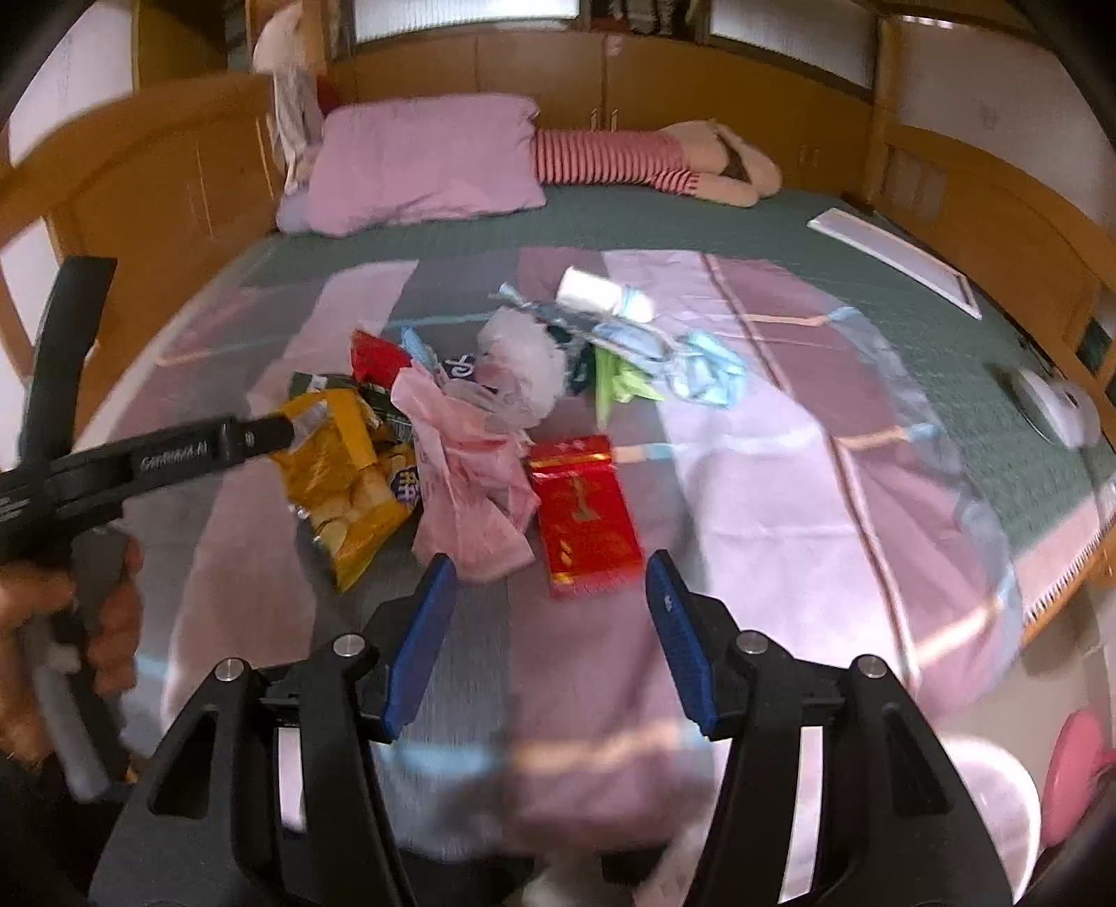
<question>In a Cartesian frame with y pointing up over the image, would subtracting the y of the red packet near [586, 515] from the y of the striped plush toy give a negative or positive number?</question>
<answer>positive</answer>
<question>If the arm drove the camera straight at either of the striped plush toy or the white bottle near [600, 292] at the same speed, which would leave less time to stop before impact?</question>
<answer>the white bottle</answer>
